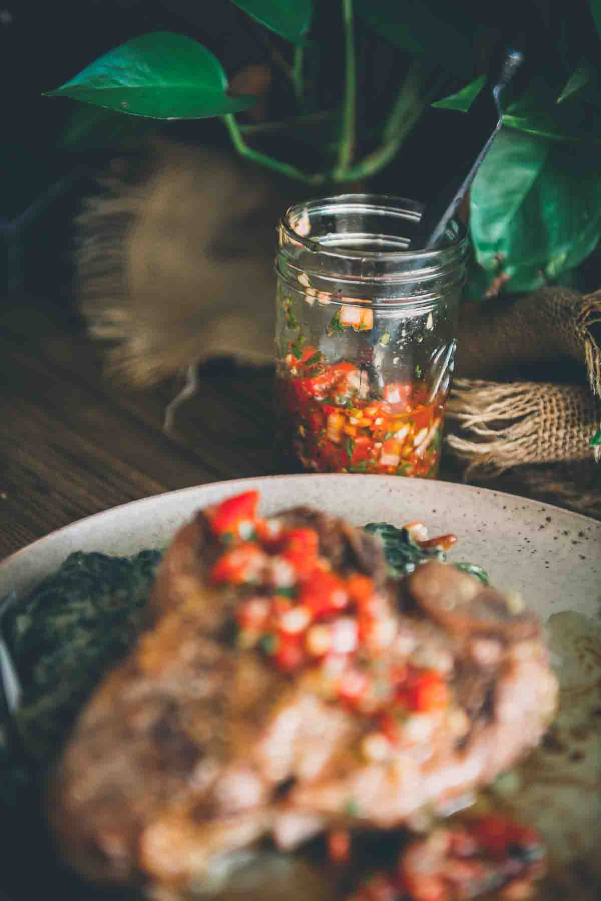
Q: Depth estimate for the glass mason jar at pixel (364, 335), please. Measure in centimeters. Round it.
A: 53 centimeters.
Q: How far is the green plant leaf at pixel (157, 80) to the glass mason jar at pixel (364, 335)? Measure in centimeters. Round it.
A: 14 centimeters.
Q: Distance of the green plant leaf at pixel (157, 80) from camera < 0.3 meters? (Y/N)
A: N.
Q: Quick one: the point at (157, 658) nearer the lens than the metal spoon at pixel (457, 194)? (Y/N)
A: Y.
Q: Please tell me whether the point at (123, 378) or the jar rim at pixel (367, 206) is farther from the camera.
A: The point at (123, 378).
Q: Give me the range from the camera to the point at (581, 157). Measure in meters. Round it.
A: 0.57 meters.
